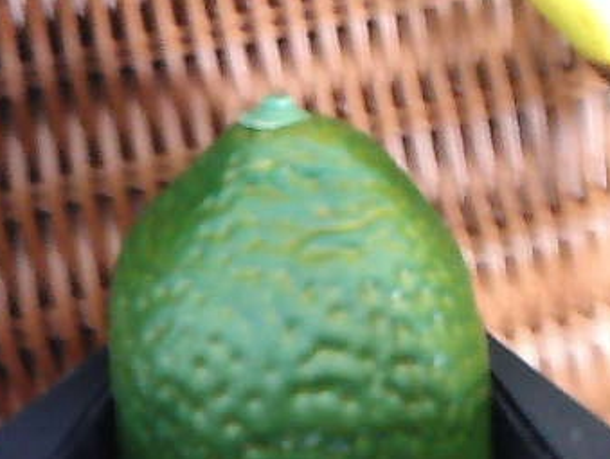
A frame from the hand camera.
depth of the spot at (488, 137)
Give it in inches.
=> 6.0in or so.
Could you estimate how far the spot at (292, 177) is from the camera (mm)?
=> 93mm.
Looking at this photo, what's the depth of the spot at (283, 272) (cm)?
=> Maybe 8.7cm.
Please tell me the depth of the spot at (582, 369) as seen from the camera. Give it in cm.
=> 16.2cm from the camera.
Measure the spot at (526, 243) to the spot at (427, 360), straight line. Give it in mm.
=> I get 76mm.
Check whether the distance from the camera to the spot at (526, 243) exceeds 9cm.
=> Yes.
